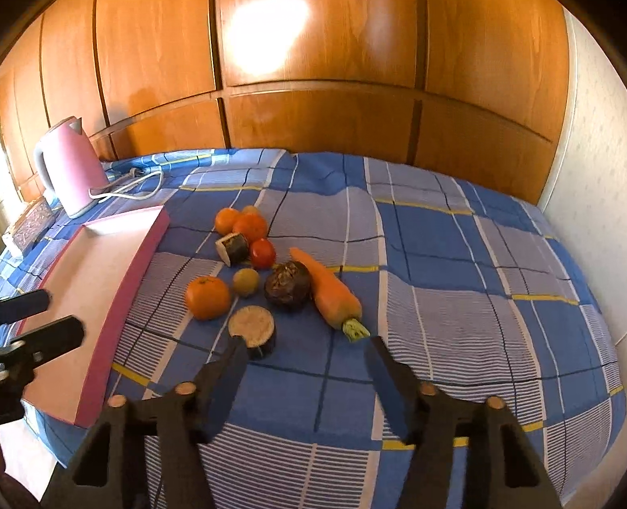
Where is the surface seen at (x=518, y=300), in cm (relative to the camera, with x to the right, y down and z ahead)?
(24.2, 4.8, 21.2)

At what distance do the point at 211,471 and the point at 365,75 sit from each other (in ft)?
1.840

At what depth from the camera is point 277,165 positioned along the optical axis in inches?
15.67

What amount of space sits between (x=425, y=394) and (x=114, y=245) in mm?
398

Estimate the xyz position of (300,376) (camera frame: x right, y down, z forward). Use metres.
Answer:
(-0.009, 0.088, 0.163)

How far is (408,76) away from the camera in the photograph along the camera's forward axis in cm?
34.4

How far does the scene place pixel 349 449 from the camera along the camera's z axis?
0.121 meters

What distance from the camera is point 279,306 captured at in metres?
0.204

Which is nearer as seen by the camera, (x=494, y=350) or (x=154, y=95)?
(x=494, y=350)

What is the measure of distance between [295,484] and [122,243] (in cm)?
36.3

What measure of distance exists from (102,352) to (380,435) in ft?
0.756

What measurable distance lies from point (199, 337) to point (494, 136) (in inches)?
23.81

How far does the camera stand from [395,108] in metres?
0.393

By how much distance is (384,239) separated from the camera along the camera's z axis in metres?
0.259

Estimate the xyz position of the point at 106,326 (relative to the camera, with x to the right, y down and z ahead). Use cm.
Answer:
(-18.3, 5.9, 15.3)

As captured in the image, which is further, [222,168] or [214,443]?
[222,168]

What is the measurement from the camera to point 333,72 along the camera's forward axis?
36.5 cm

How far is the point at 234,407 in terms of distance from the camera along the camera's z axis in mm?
142

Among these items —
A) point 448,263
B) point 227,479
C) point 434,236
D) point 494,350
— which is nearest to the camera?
point 227,479

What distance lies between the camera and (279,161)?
0.406 metres

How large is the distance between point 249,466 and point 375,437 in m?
0.086

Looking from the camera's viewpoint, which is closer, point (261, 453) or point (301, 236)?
point (261, 453)

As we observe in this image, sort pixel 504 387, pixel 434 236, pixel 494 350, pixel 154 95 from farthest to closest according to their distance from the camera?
pixel 154 95 → pixel 434 236 → pixel 494 350 → pixel 504 387
